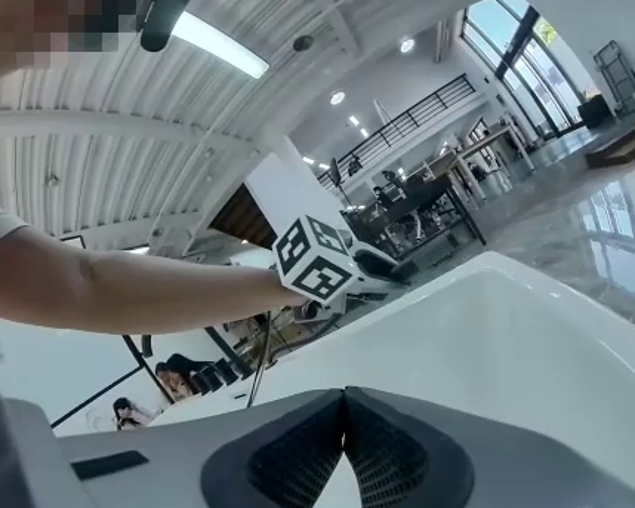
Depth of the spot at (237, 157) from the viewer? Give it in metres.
3.36
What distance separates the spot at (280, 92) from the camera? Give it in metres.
2.68
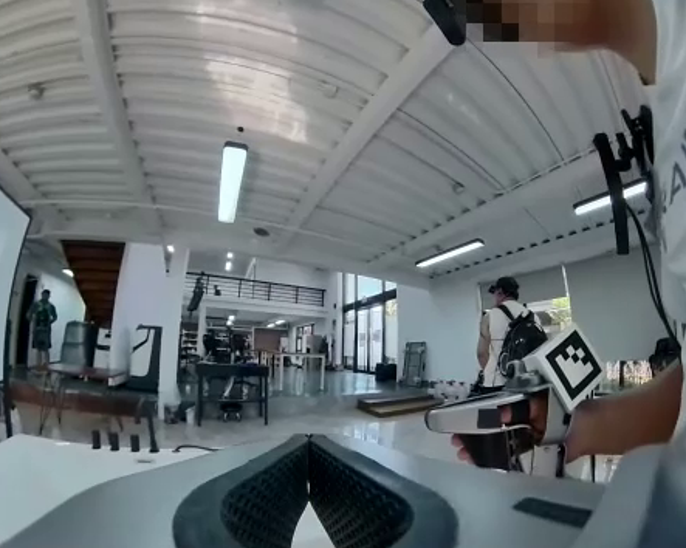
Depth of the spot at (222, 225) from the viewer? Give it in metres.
3.34
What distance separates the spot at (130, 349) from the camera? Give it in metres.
2.73
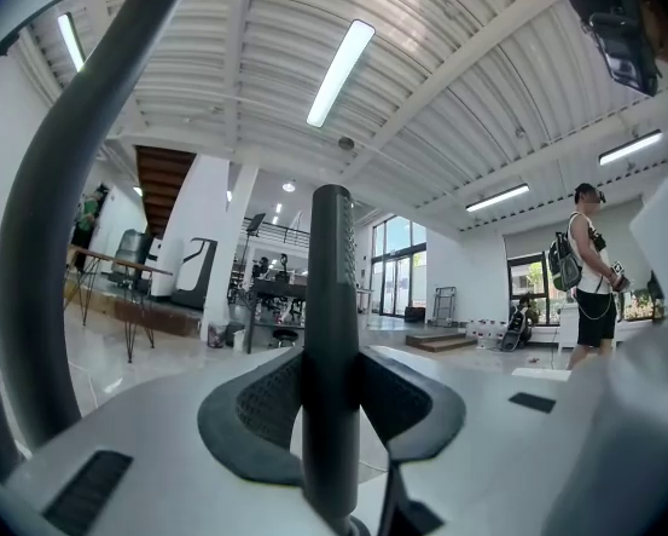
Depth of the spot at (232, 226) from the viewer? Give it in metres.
2.28
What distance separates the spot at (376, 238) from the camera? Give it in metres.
7.43
